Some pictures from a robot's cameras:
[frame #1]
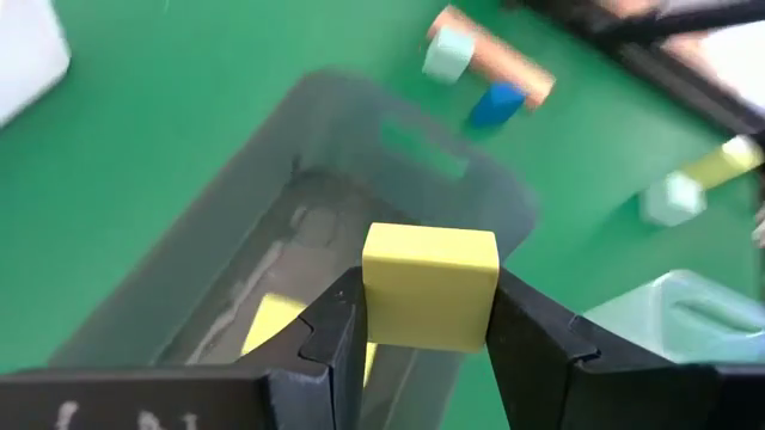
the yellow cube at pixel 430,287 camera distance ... 3.6 inches.
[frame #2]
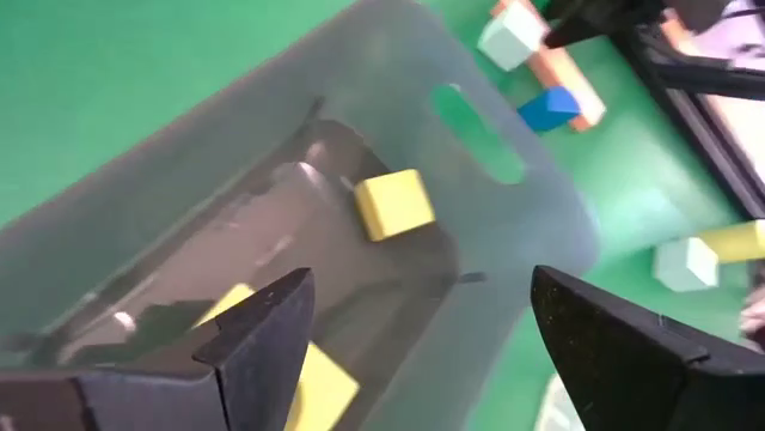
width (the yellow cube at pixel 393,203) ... 1.4 inches.
